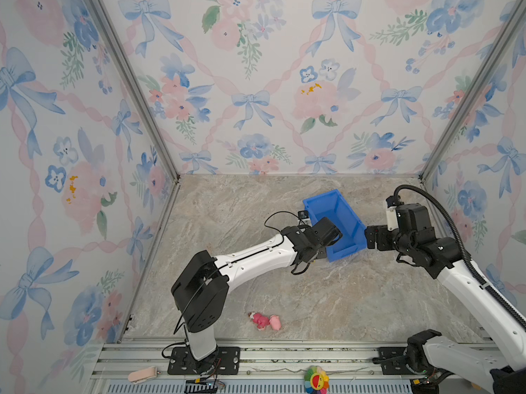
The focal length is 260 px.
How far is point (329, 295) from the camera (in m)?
0.881
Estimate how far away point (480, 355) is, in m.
0.524
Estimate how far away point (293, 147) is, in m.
1.141
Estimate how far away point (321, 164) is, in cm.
121.5
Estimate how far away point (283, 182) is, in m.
1.200
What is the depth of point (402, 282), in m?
0.908
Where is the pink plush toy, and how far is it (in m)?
(261, 321), 0.793 m
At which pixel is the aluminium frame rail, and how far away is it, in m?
(353, 364), 0.769 m
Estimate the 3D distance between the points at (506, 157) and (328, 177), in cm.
63.6
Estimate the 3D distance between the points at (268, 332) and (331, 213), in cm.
51.4
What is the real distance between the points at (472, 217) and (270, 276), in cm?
76.6
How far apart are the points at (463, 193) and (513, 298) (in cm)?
39.3
